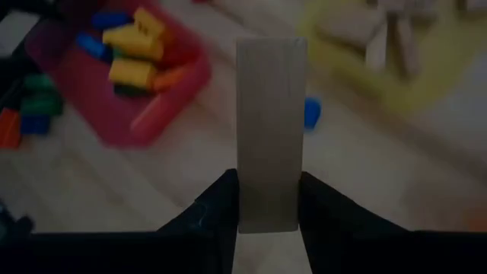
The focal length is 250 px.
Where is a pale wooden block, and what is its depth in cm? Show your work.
Pixel: (408, 46)
Edge pixels: (401, 16), (414, 75)
Size in the image = sqrt((414 - 401)^2 + (75 - 16)^2) = 60 px
Physical size ≈ 7.9 cm
Distance = focal length * physical size / size in the image = 250 * 7.9 / 60 = 32.9 cm
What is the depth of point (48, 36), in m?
0.401
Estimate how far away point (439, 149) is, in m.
0.299
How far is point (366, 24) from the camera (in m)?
0.316
